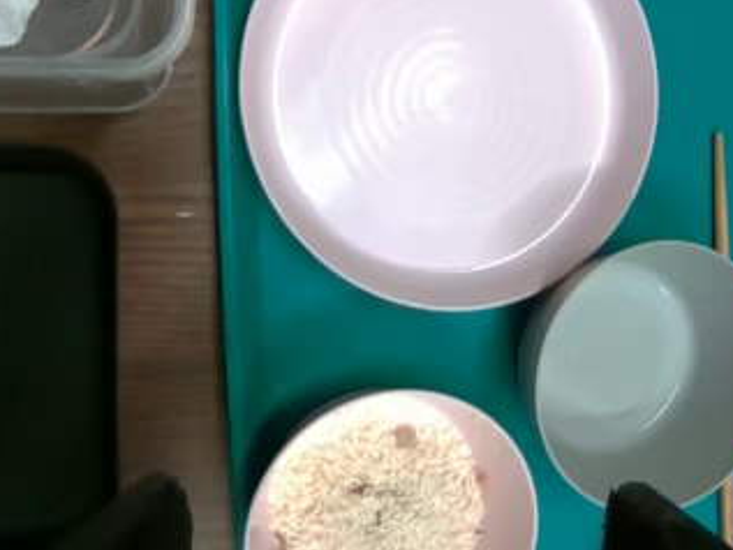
**What is the depth value of the surface at (484, 213)?
A. 18.5 cm
B. 33.8 cm
C. 61.7 cm
D. 112.5 cm**
B

**What's the range from the camera to the surface at (519, 359)?
A. 20.8 cm
B. 34.2 cm**
B

**Checking: how far is the surface at (160, 77) from my camera right now?
A. 14.7 cm
B. 30.2 cm**
B

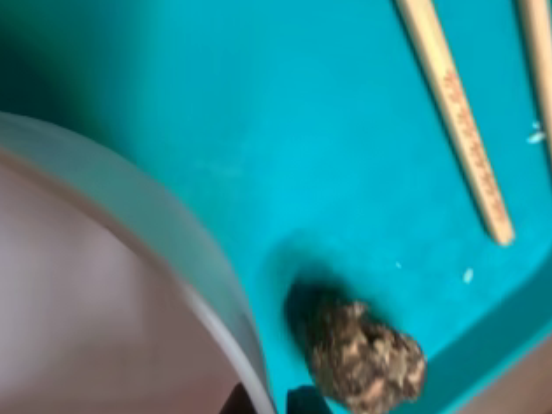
**What is the depth value of the surface at (437, 286)?
A. 40.8 cm
B. 19.4 cm
C. 9.2 cm**
B

**What's the range from the camera to the surface at (361, 104)?
A. 6.9 cm
B. 14.6 cm**
B

**Checking: how far is the surface at (277, 286) from my camera right now?
A. 16.3 cm
B. 7.4 cm**
A

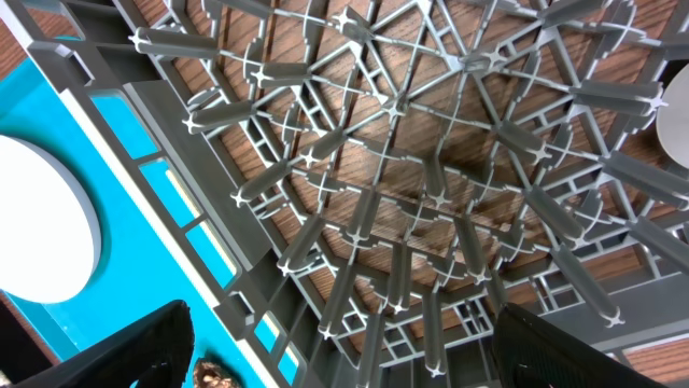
**What is the depth value of the surface at (450, 24)?
A. 38.6 cm
B. 22.7 cm**
B

**What's the range from the camera to the surface at (657, 118)?
A. 11.2 cm
B. 21.1 cm**
B

**Checking: how far is the surface at (592, 198) from my camera right now?
A. 23.8 cm
B. 33.9 cm
C. 68.4 cm
D. 48.1 cm**
A

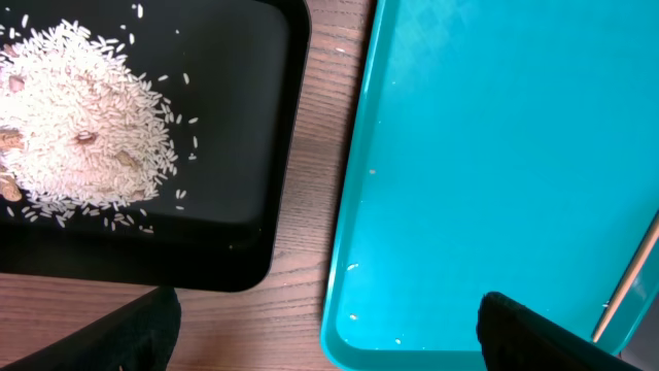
**What is the depth value of the surface at (332, 200)?
A. 42.4 cm
B. 24.7 cm**
B

**What's the range from the camera to the surface at (595, 61)?
A. 23.0 cm
B. 14.4 cm
C. 9.0 cm**
A

**Checking: how far is the surface at (47, 300) from my camera right now?
A. 11.4 cm
B. 24.7 cm
C. 5.3 cm**
B

